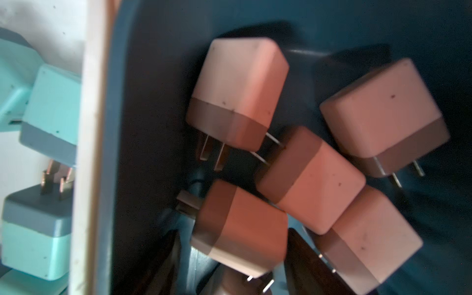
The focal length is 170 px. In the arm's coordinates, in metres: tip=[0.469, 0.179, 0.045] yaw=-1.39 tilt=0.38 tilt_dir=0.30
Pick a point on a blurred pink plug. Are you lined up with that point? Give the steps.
Blurred pink plug: at (240, 227)
Spot straight below the gripper: (231, 238)
Offset right in the picture ≈ 0.005 m
Offset up in the picture ≈ 0.017 m
Picture right, in the arm's axes = (cos(yaw), sin(yaw)) = (cos(-1.39), sin(-1.39)) = (0.180, -0.984)
Picture up, in the arm's axes = (-sin(yaw), cos(yaw)) = (0.984, 0.180)
Move = offset right · picture right + offset up · picture up = 0.005 · (0.180, -0.984) + 0.017 · (0.984, 0.180) = (0.018, -0.002) m
Target = tip + move = (0.469, 0.179) + (0.018, -0.002) = (0.487, 0.177) m
Length of the move = √(0.018² + (-0.002)²) = 0.018 m
Lined up (within 0.02 m)? 0.018 < 0.02, so yes
